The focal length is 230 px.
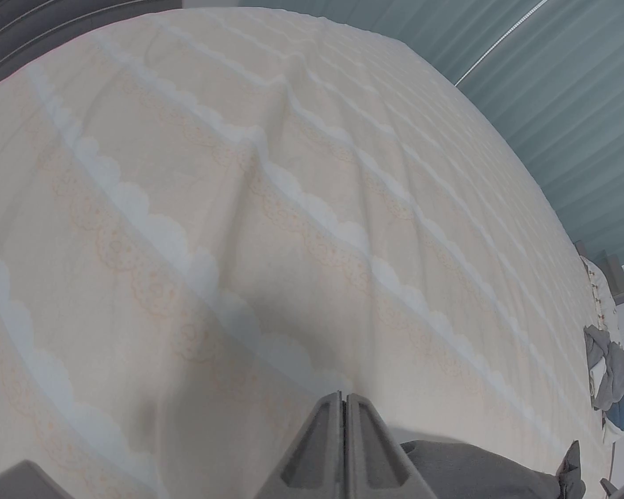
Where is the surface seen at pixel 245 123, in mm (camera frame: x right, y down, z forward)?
(-48, -89, 154)

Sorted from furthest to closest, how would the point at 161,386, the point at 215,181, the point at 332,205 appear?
the point at 332,205
the point at 215,181
the point at 161,386

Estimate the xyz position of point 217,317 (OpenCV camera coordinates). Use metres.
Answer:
(-0.040, 0.028, 0.092)

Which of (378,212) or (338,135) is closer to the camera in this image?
(378,212)

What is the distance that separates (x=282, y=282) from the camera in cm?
11.1

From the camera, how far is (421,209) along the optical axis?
18.6cm

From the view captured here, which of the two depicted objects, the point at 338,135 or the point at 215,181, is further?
the point at 338,135

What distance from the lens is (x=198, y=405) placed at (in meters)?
0.073

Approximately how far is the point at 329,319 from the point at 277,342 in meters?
0.029

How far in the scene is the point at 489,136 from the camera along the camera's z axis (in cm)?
56.4

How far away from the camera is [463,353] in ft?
0.438

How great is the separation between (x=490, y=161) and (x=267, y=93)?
0.474m

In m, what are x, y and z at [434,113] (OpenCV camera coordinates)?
(0.215, -0.258, 0.358)

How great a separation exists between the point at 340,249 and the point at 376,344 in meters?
0.058

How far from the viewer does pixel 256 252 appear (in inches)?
4.44

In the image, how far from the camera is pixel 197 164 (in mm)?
123

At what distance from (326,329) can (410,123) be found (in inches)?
11.60

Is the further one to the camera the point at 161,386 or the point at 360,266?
the point at 360,266

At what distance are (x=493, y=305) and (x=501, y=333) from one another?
2.8 centimetres

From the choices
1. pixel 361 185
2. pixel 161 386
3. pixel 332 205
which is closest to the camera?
pixel 161 386

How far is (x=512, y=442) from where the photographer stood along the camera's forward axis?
0.110m

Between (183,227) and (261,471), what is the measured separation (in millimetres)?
113

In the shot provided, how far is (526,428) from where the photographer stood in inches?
4.82
